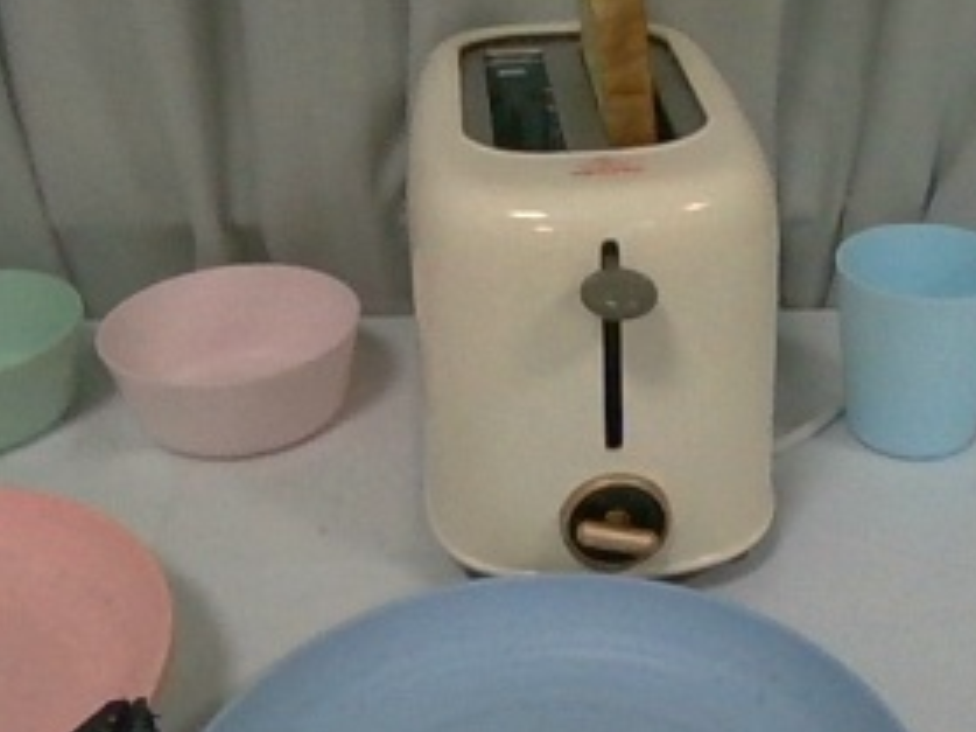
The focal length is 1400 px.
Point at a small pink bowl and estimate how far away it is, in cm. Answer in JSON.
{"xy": [239, 397], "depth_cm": 59.4}
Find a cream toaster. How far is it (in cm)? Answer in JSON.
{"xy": [596, 281], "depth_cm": 44.7}
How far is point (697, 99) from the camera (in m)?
0.53
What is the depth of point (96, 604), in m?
0.51
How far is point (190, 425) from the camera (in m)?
0.60
